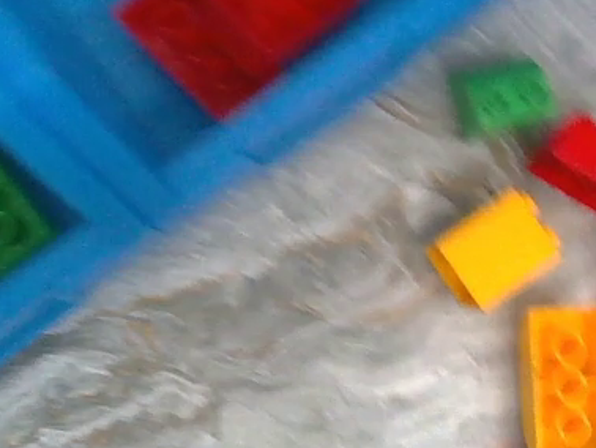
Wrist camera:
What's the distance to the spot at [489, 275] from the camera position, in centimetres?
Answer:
The spot at [489, 275] sits about 23.7 centimetres away.
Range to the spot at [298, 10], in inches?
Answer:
Roughly 9.8 inches from the viewpoint.
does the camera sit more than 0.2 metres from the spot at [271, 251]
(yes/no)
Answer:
yes
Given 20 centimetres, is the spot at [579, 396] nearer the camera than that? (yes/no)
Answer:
no
